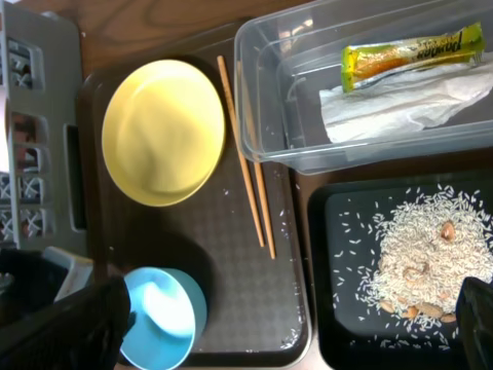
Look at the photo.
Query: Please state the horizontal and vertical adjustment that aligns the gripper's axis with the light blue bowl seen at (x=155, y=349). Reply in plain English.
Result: The sideways and vertical offset from the gripper's axis to the light blue bowl seen at (x=155, y=349) is 16.5 centimetres to the left and 28.4 centimetres down.
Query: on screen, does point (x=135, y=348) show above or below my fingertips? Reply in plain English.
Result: Point (x=135, y=348) appears below the fingertips in the photo.
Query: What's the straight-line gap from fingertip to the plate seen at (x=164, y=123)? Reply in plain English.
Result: The separation between the fingertips and the plate seen at (x=164, y=123) measures 39.6 centimetres.
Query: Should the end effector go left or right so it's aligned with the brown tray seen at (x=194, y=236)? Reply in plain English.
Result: For alignment with the brown tray seen at (x=194, y=236), the direction of travel is left.
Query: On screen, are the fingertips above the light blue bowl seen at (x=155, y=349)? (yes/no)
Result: Yes.
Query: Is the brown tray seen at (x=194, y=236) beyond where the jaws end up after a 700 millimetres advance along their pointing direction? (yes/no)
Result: no
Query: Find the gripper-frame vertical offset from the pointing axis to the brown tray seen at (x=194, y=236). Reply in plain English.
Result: For the arm to point straight at the brown tray seen at (x=194, y=236), its up/down shift in the tool frame is 16.4 centimetres down.
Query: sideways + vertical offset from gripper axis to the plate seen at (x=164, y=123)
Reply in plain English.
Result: The in-plane displacement from the gripper axis to the plate seen at (x=164, y=123) amounts to 16.6 centimetres to the left and 3.9 centimetres down.
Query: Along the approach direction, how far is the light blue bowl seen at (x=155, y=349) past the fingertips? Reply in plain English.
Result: The approach depth from the fingertips to the light blue bowl seen at (x=155, y=349) is about 21.3 centimetres.
